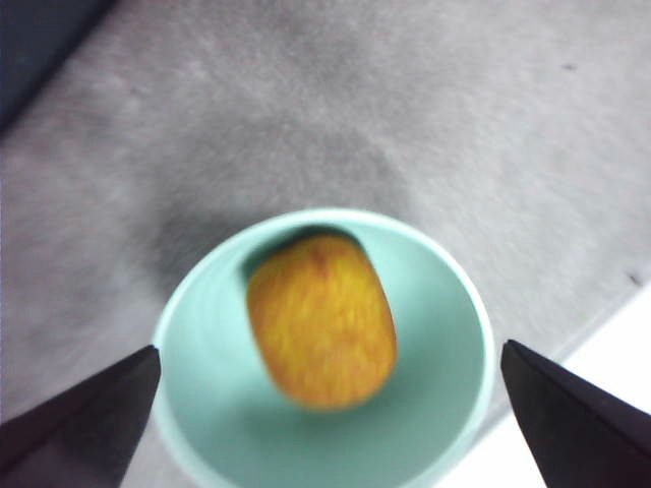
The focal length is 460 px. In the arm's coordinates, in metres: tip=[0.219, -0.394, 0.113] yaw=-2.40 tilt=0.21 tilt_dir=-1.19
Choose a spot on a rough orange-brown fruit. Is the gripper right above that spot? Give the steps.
Rough orange-brown fruit: pixel (322, 320)
Where the gripper would land: (326, 305)
Offset right in the picture ≈ -0.001 m
Offset up in the picture ≈ -0.006 m
Picture right, in the arm's axes = (cos(yaw), sin(yaw)) = (cos(-2.40), sin(-2.40)) = (-0.737, -0.675)
Picture up, in the arm's axes = (-sin(yaw), cos(yaw)) = (0.675, -0.737)
Move = offset right * picture right + offset up * picture up = -0.001 * (-0.737, -0.675) + (-0.006) * (0.675, -0.737) = (-0.003, 0.005) m
Target = tip + move = (0.219, -0.394) + (-0.003, 0.005) = (0.216, -0.389) m
Distance to move = sqrt((-0.003)^2 + 0.005^2) = 0.006 m
Lined up (within 0.02 m)? 0.006 < 0.02, so yes
